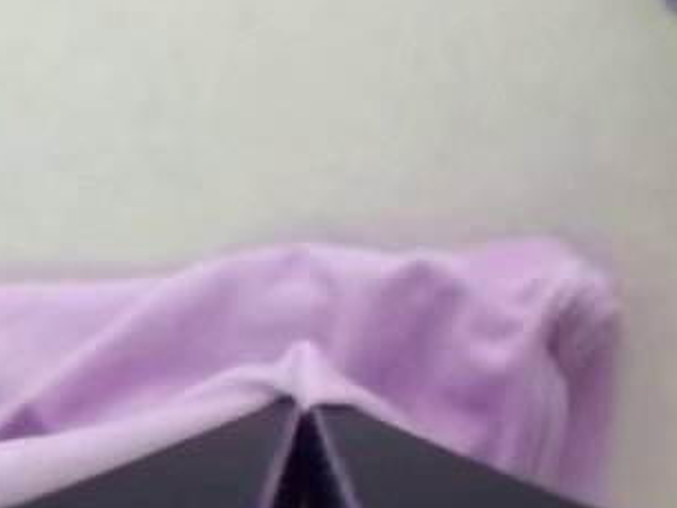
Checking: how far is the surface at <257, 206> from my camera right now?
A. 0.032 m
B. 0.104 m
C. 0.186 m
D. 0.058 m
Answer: C. 0.186 m
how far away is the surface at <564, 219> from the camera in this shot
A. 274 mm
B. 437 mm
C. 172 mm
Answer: C. 172 mm
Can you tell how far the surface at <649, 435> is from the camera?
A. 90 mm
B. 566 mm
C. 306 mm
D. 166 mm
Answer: D. 166 mm
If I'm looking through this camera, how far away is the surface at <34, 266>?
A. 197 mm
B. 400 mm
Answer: A. 197 mm
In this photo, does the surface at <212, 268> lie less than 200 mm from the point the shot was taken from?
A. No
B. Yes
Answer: B. Yes
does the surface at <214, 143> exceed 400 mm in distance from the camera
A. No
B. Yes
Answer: A. No
